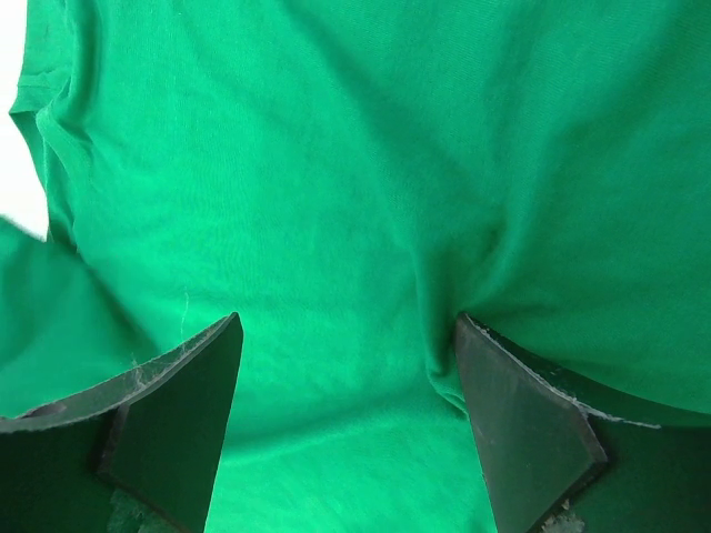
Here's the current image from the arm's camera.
How far forward, along the gripper's axis, is the green cloth at (347, 174) from the tips of the jaws? Give it in inches. Round it.
=> 2 in
